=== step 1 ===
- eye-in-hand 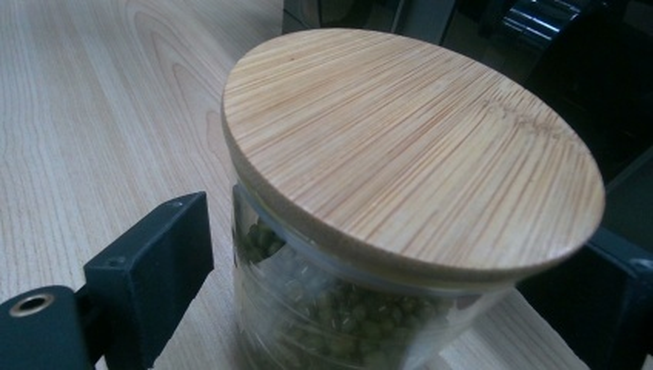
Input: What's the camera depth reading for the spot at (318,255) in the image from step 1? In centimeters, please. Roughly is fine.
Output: 5 centimeters
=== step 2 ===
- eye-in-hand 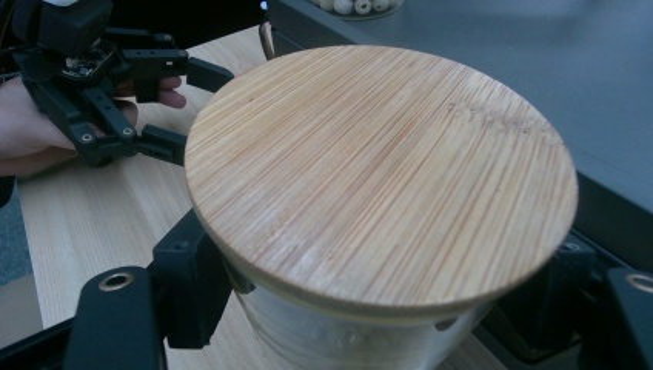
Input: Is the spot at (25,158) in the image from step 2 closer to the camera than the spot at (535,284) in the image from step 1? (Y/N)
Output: N
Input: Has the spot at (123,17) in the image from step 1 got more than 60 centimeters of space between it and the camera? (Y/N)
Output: N
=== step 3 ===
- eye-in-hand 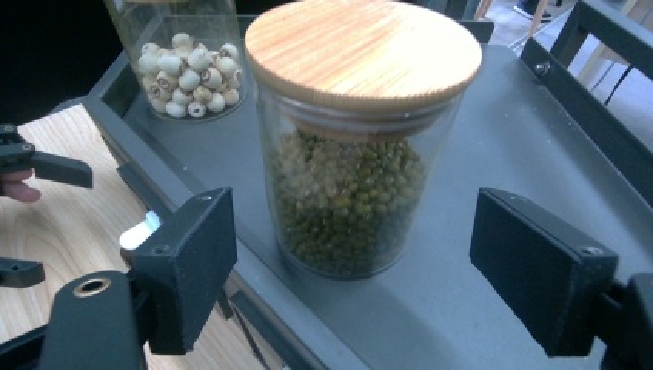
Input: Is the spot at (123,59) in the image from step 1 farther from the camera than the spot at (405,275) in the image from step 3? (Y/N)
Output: Y
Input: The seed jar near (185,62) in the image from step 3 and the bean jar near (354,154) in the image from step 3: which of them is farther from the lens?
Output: the seed jar
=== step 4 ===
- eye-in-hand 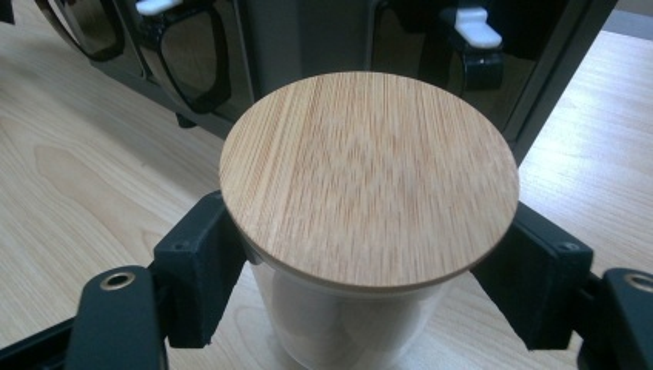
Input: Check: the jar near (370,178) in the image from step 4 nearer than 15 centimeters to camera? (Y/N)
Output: Y
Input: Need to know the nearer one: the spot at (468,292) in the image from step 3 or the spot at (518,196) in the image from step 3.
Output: the spot at (518,196) in the image from step 3
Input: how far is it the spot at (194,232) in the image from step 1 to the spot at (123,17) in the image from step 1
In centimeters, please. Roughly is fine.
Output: 29 centimeters
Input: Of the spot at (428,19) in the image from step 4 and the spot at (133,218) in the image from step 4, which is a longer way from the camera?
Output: the spot at (133,218) in the image from step 4
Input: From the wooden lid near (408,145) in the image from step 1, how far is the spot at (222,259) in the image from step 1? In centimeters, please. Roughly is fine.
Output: 10 centimeters
